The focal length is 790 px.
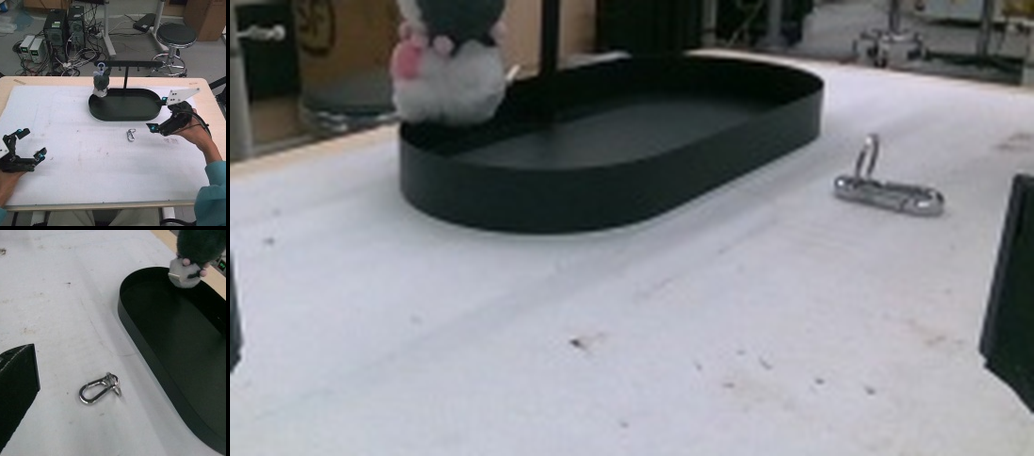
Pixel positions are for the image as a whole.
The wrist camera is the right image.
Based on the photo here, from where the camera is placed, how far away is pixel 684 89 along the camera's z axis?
0.579m

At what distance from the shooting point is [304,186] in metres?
0.383

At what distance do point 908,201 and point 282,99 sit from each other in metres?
2.317

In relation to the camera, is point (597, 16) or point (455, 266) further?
point (597, 16)

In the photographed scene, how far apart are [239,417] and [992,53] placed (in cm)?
330.7

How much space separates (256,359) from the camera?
0.236 meters

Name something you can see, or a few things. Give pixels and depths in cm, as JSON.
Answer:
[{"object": "dark plush toy", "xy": [445, 23], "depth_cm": 36.2}, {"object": "black oval tray", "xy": [615, 179], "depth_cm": 33.7}, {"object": "small silver carabiner clip", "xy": [891, 186], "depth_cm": 38.5}]

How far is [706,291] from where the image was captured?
0.965 feet

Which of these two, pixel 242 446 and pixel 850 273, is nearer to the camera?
pixel 242 446

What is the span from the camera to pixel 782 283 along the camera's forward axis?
0.301 m

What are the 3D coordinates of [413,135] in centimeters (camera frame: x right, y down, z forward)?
(-11.3, -4.7, 39.1)

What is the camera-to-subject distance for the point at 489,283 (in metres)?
0.290

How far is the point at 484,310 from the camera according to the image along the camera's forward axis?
0.272 m

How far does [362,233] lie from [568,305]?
4.33 inches

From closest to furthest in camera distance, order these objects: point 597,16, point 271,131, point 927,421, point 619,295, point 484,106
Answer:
point 927,421 < point 619,295 < point 484,106 < point 271,131 < point 597,16

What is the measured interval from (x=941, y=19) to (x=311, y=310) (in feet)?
11.547

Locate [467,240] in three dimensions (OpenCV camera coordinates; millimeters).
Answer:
(-70, 5, 326)

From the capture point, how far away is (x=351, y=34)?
7.117 ft
